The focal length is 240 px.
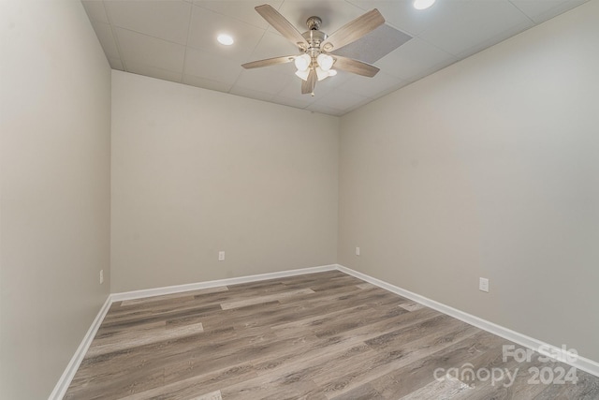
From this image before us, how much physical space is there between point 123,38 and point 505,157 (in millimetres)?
3612

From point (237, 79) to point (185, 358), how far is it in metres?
2.86

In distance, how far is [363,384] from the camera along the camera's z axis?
1.57 metres

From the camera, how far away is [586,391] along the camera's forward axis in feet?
5.05

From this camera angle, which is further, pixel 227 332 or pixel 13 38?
pixel 227 332

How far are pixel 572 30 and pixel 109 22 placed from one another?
3.61m

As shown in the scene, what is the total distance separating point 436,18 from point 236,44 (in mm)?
1702

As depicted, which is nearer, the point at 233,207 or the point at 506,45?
the point at 506,45

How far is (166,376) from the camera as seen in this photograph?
1622 millimetres

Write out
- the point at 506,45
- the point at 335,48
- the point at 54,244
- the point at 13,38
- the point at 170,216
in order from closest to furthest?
the point at 13,38
the point at 54,244
the point at 335,48
the point at 506,45
the point at 170,216

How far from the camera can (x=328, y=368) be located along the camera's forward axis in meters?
1.71

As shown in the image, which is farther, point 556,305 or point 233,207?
point 233,207

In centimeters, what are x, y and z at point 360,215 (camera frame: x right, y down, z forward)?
(95, 25, 375)

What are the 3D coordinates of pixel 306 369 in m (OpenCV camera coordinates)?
(0.05, 1.19, 1.70)

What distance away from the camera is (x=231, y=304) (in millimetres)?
2730

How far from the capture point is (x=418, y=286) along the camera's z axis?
9.43 ft

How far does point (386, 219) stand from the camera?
10.9 ft

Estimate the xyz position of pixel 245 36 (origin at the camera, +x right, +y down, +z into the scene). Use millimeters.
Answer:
(-475, -1445, 2141)

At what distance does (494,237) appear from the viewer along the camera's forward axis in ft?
7.29

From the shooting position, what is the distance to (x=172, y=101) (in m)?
3.03

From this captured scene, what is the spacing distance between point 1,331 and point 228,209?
2.47m

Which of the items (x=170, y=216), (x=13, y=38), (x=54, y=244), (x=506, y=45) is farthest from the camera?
(x=170, y=216)

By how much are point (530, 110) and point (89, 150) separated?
3.65 metres
